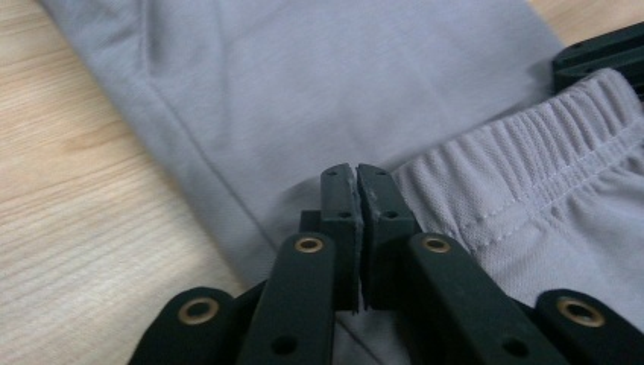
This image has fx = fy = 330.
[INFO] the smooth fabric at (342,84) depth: 144 mm
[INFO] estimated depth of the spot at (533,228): 110 mm
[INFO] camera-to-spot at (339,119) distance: 133 mm
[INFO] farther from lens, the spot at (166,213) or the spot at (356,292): the spot at (166,213)
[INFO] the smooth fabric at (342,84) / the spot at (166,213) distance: 88 mm
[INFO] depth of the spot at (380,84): 151 mm
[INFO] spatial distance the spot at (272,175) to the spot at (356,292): 47 mm
